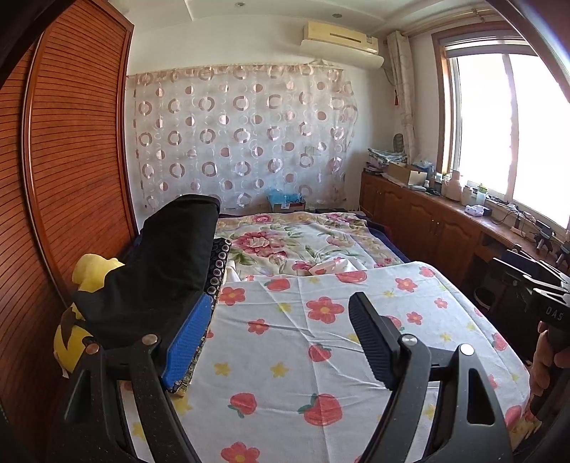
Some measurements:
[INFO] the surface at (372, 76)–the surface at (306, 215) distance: 1.76 meters
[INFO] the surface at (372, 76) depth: 1.69 meters
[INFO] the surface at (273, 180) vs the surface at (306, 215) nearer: the surface at (306, 215)
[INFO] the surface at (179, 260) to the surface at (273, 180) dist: 1.83 meters
